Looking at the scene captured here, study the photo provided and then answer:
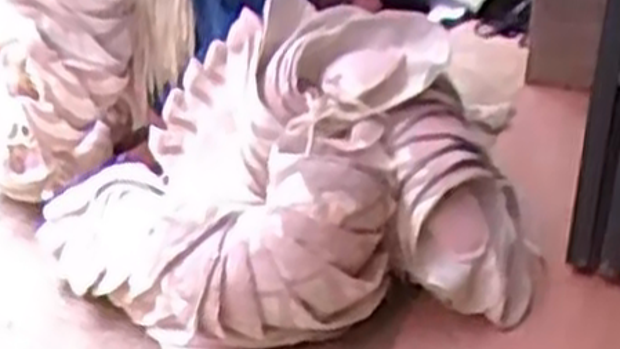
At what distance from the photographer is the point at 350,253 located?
4.566 ft

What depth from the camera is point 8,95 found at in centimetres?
168.5

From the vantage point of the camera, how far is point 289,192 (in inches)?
53.45

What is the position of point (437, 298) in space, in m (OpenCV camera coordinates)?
(0.179, 0.176, 1.492)

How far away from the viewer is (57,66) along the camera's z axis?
1.64 metres

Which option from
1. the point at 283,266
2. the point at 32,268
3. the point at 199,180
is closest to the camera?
the point at 283,266

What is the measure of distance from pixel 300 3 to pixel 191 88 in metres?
0.21

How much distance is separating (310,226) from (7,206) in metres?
0.74

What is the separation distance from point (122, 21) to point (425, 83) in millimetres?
522

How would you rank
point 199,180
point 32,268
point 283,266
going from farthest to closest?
point 32,268
point 199,180
point 283,266

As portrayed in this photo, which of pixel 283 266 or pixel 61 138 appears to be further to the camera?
pixel 61 138

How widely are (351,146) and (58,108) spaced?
0.52m

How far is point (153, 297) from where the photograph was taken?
1424 mm

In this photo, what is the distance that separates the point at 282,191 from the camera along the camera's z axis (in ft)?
4.51

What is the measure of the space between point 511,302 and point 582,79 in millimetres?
1103

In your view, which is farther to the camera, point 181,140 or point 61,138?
point 61,138

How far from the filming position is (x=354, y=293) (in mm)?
1404

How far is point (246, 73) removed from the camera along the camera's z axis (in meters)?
1.49

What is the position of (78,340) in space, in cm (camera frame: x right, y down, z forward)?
(-34.0, 24.3, 152.0)

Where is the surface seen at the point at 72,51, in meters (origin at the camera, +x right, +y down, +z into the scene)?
(-0.385, -0.200, 1.692)

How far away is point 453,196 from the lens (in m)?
1.48

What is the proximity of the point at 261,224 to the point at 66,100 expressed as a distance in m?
0.48

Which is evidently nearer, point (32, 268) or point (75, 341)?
point (75, 341)
